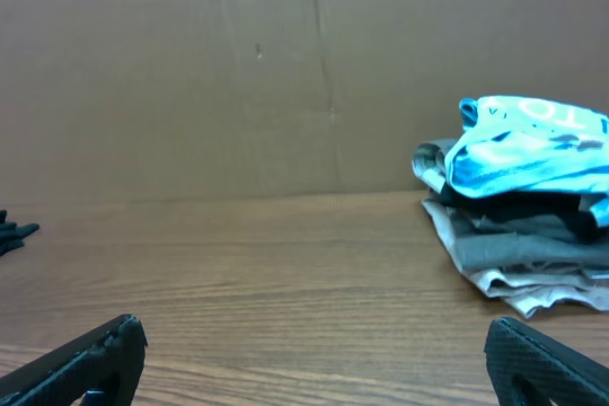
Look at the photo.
1. how far do I still have to push forward to be even with the cloth seen at (x=532, y=134)
Answer in centimetres. Just the number.
27.6
2. Lateral offset direction of the cloth seen at (x=532, y=134) relative to the TCP: left or right?
right
